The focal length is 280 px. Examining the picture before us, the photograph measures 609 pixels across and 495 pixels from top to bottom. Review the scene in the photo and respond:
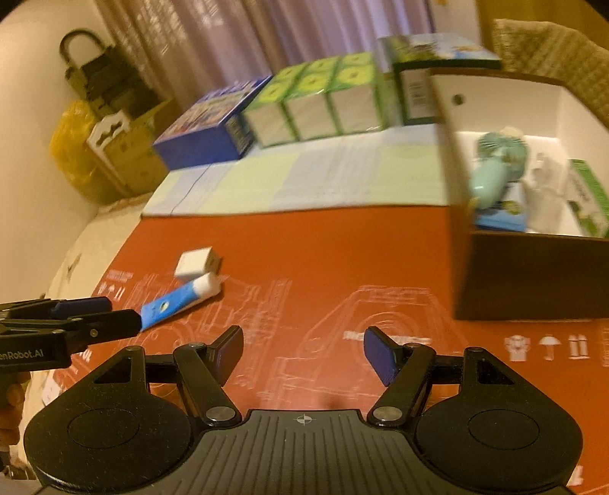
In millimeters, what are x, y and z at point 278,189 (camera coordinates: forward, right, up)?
(436, -39, 116)

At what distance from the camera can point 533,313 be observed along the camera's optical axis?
7.55 inches

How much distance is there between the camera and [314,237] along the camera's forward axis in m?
0.354

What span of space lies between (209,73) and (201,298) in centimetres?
167.6

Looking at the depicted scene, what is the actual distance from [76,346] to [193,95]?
191.9cm

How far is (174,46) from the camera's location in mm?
1238

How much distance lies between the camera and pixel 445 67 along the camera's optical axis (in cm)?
33.4

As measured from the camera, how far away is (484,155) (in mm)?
254

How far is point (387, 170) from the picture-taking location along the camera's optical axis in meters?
0.385

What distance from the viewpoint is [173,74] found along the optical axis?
141.4 cm

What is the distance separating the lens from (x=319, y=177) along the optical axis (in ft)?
1.386

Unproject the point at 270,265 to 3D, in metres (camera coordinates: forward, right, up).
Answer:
(0.347, -0.040, -0.002)

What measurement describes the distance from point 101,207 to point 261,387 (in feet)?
5.865

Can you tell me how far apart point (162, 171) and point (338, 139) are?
1043 mm

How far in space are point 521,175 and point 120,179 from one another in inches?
64.50

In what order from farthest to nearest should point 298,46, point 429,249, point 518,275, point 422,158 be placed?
point 298,46 > point 422,158 > point 429,249 > point 518,275

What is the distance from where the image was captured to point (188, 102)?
5.232 feet

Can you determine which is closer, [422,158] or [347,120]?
[422,158]

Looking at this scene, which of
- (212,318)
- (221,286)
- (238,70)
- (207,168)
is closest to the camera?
(212,318)

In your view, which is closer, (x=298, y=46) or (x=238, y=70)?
(x=298, y=46)

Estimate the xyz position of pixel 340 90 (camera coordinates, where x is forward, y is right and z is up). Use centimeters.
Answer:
(40.9, 6.1, 28.7)

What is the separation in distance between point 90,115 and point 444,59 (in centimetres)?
169.8

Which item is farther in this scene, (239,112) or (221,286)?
(239,112)
